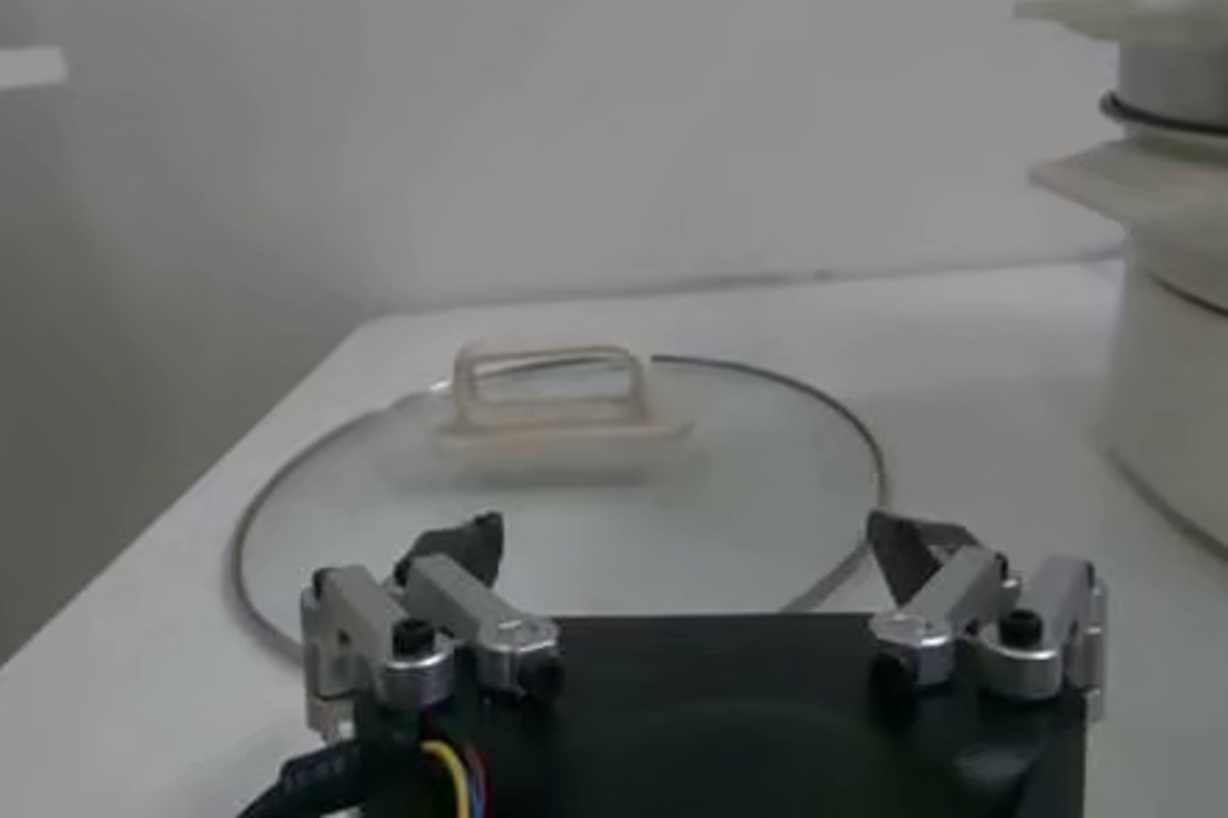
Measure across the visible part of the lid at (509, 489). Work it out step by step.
True size ~ 29.3 cm
Endpoints: (249, 509), (880, 461)
Size in pixels = sqrt((880 - 249)**2 + (509 - 461)**2) = 633 px
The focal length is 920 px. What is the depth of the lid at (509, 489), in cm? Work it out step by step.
Distance = focal length * true size / size in pixels = 920 * 29.3 / 633 = 42.6 cm
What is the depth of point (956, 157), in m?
0.653
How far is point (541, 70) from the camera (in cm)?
65.6
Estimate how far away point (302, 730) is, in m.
0.284
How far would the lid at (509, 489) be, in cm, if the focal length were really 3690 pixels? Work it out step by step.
Distance = focal length * true size / size in pixels = 3690 * 29.3 / 633 = 170.8 cm
